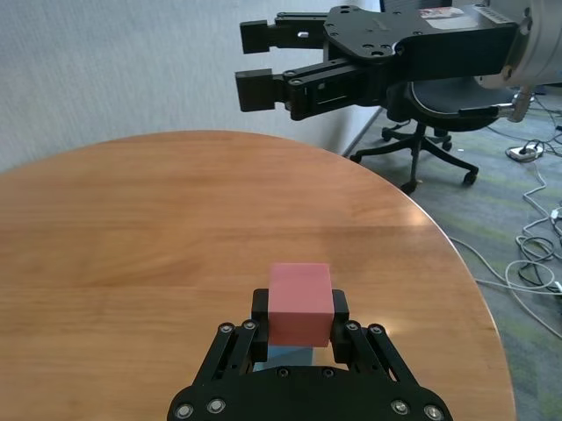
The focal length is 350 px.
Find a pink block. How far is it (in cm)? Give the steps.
Pixel: (301, 302)
Opposite edges: (300, 263), (300, 345)
Size in the image = 345 − 263 = 82 px
Real size ≈ 3.9 cm
Distance from the camera = focal length × real size / size in the image = 350 × 3.9 / 82 = 16.6 cm
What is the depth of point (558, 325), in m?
1.104
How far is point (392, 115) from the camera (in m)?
1.605
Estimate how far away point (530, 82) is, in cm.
19.5
